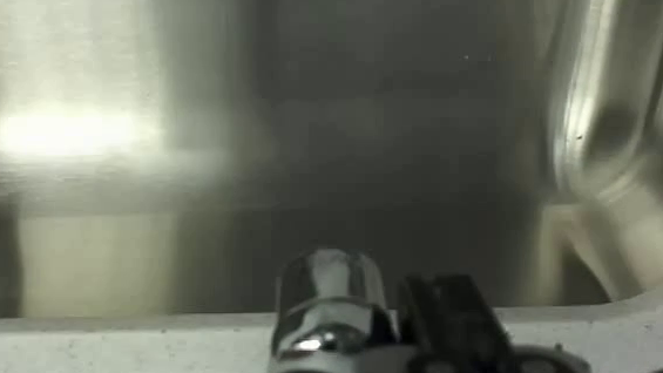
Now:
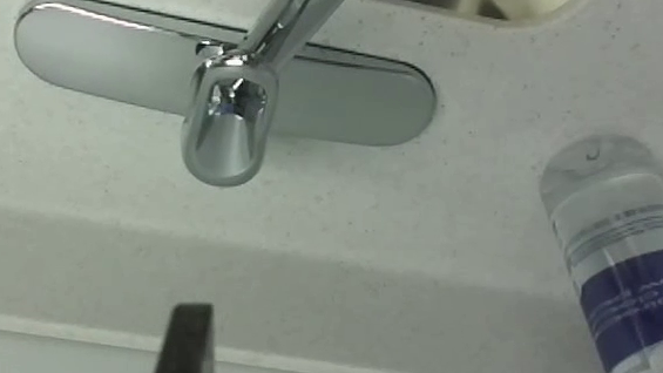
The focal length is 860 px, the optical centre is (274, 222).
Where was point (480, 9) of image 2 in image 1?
[563, 294]
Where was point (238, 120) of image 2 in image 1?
out of view
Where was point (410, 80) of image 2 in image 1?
out of view
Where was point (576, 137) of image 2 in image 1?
out of view
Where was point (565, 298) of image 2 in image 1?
out of view
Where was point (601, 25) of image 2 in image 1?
out of view
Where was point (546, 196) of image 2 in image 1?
out of view
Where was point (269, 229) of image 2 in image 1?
out of view
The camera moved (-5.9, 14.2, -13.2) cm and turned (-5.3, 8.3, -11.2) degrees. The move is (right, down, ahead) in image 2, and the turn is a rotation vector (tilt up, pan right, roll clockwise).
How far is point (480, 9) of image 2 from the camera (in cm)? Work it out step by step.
Same point in image 1: (563, 294)
Lens distortion: small
Without the rotation = (563, 294) rotated by (5.3, -8.3, 11.2) degrees = (418, 254)
Shift in y = 254 - 9 = 245 px
Pixels from centre = 254 - 222 = 32 px
Depth = (focal length × move down - pixels from centre × move ahead) / shift = (860 × 14.2 - 32 × (-13.2)) / 245 = (12212 - (-422.4)) / 245 = 12634.4 / 245 = 51.6 cm
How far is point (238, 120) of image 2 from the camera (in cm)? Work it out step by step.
Same point in image 1: out of view, so can't triangulate
Estimated depth ≈ 42.7 cm
